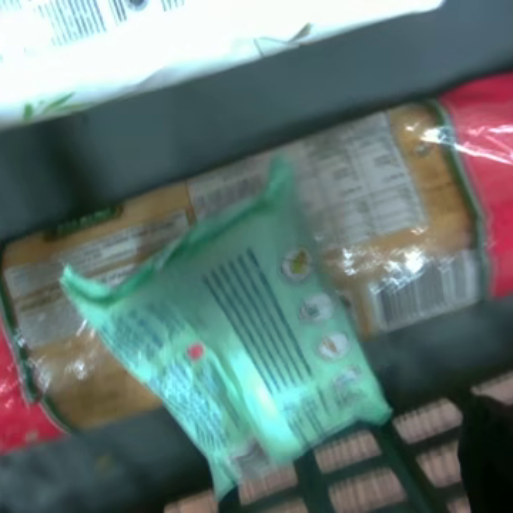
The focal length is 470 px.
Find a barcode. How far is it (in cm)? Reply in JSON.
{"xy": [412, 298], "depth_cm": 18.6}
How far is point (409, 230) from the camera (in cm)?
17.6
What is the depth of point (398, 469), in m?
0.18
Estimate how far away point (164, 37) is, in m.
0.15
